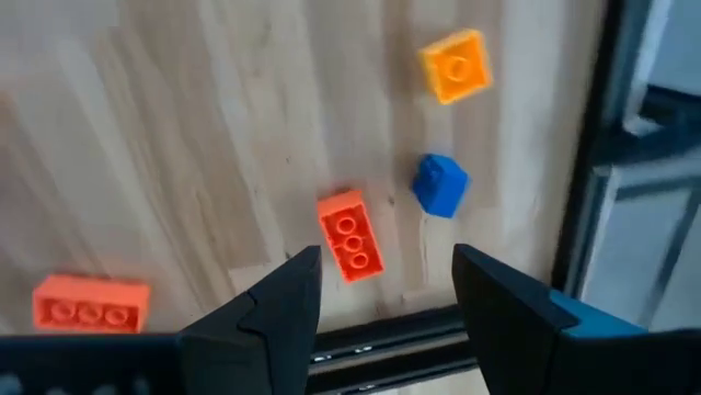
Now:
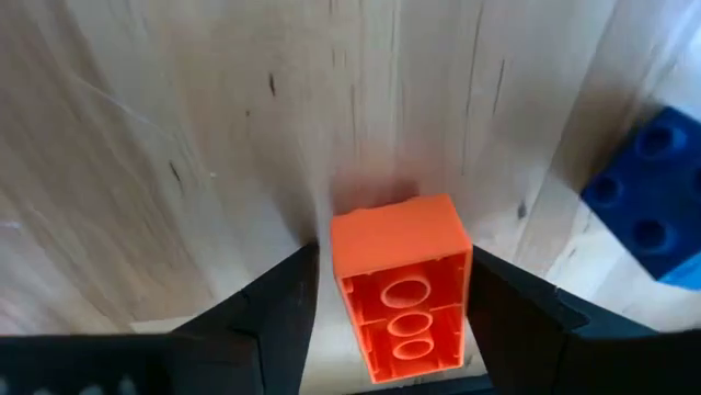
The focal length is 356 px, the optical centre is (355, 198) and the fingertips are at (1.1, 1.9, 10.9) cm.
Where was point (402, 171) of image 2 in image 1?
[337, 180]
